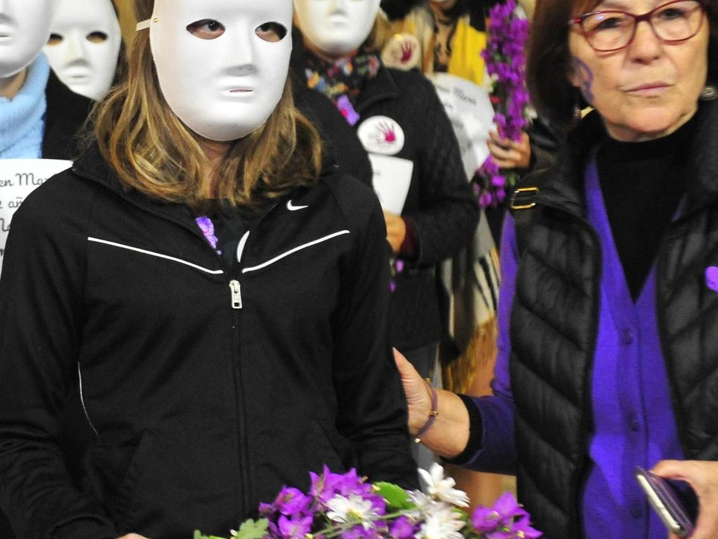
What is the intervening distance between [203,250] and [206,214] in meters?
0.08

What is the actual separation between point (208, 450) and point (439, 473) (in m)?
0.30

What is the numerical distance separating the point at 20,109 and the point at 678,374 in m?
1.39

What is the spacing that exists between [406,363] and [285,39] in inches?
21.2

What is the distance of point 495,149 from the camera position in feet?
14.9

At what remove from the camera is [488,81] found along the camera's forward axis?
15.2 feet

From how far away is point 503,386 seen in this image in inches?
99.2

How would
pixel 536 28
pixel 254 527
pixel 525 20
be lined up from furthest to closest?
pixel 525 20 → pixel 536 28 → pixel 254 527

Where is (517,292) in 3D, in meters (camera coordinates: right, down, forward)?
(0.24, 0.03, 2.40)

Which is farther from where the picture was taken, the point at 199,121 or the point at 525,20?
the point at 525,20

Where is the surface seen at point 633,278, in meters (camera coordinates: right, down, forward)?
(0.39, 0.01, 2.28)

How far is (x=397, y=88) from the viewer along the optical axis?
14.3 ft

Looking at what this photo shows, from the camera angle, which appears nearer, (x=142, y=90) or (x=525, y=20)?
(x=142, y=90)

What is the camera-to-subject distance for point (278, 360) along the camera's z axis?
2097mm

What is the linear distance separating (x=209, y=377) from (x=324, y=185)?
0.34 m

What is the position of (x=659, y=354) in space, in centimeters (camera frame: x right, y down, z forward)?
(41, 12, 223)

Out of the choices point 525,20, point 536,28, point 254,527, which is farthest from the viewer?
point 525,20

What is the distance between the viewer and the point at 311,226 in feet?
7.10

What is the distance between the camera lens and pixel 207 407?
6.76ft

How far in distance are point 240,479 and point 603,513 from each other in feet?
1.76

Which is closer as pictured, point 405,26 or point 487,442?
point 487,442

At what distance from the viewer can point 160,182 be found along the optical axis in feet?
6.97

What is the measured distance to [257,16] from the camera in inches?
87.9
